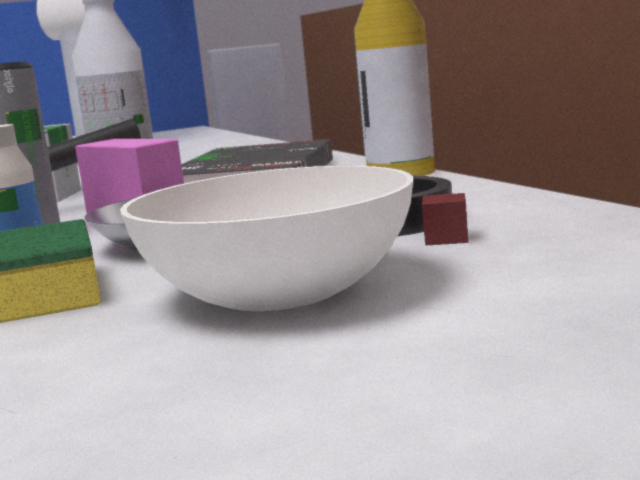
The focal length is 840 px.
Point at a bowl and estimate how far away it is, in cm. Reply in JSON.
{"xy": [271, 246], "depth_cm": 36.3}
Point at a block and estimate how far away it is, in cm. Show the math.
Pixel: (445, 219)
Opposite edges: (443, 194), (446, 243)
Span in pixels = √((446 − 443)² + (243 − 194)²) = 49 px
Actual span ≈ 3.0 cm
Distance = focal length × actual span / span in pixels = 840 × 3.0 / 49 = 51.4 cm
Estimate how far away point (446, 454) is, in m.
0.253
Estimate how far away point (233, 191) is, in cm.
49.5
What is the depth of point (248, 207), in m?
0.496
